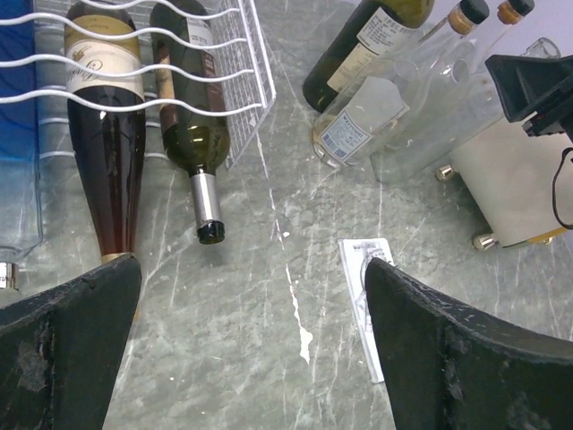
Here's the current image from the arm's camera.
[request] Give me the depth of the surface at (x=317, y=371). In centimetres, please. Answer in JSON.
[reply] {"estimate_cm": 43.1}
[request] For the surface at (x=406, y=48) and the surface at (x=256, y=81), whose distance to the camera is larger? Answer in JSON.
[reply] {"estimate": "surface at (x=406, y=48)"}
[request] Let me know the depth of the amber wine bottle at (x=108, y=161). In centimetres, please. Answer in JSON.
[reply] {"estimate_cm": 35.4}
[request] What distance separates the surface at (x=65, y=206) from the camera (centimetres)? Answer in JSON.
[reply] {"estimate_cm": 37.9}
